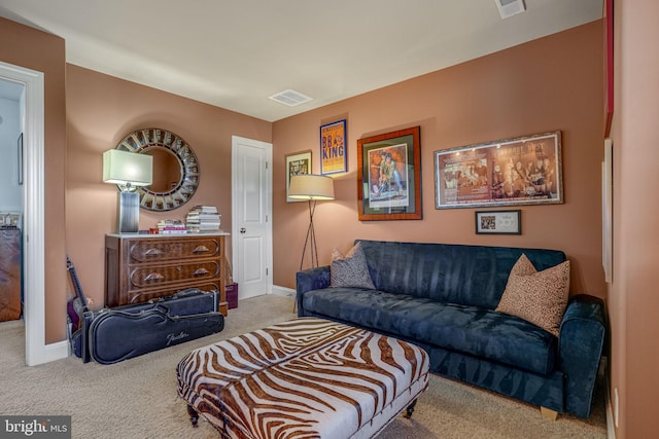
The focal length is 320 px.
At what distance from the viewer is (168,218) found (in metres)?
3.74

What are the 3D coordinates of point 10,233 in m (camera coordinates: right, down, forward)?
(-3.53, 0.16, 3.56)

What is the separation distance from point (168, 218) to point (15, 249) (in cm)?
168

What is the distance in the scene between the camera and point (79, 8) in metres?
2.27

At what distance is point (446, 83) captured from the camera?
10.2ft

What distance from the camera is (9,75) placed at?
2.41 meters

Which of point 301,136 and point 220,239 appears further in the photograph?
point 301,136

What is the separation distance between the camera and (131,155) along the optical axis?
3.12m

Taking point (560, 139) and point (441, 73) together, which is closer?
point (560, 139)

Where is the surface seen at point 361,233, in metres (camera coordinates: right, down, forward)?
(0.38, 0.17, 3.79)

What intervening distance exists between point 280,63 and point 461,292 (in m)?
2.64

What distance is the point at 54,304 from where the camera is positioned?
261 cm

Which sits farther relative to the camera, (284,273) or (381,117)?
(284,273)

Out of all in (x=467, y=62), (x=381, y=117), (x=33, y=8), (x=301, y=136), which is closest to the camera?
(x=33, y=8)

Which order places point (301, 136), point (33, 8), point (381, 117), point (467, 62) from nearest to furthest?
point (33, 8), point (467, 62), point (381, 117), point (301, 136)

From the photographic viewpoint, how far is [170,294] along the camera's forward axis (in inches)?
127

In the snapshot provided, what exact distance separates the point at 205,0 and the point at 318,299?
97.4 inches

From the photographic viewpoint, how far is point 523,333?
1.89 m

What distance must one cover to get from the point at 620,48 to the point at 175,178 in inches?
153

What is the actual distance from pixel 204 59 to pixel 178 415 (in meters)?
2.86

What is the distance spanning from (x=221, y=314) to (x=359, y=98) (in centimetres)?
288

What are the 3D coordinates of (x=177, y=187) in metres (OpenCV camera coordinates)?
(-1.79, -0.38, 3.79)

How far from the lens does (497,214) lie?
9.17 feet
